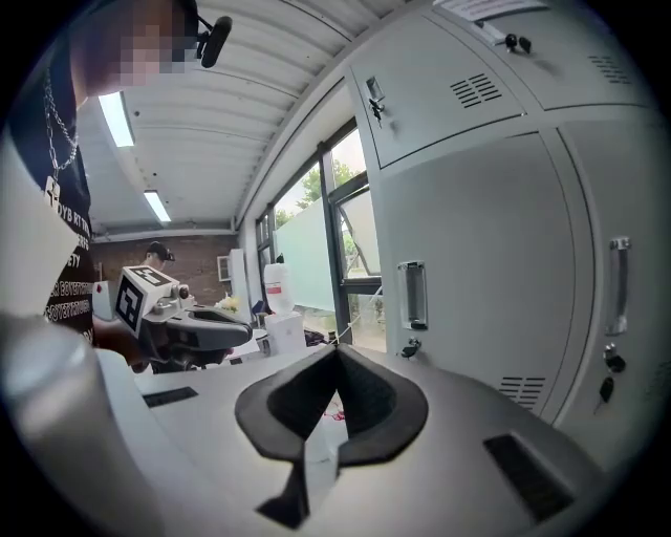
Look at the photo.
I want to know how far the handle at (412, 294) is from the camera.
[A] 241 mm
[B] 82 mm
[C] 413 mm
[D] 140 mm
A
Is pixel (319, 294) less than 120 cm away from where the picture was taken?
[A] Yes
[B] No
B
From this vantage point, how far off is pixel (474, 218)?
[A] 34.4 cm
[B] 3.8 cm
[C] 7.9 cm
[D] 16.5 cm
D
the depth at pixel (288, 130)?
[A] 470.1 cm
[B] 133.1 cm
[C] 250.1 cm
B
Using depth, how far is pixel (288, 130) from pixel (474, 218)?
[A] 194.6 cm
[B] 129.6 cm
A
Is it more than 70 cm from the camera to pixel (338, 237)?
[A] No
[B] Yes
B
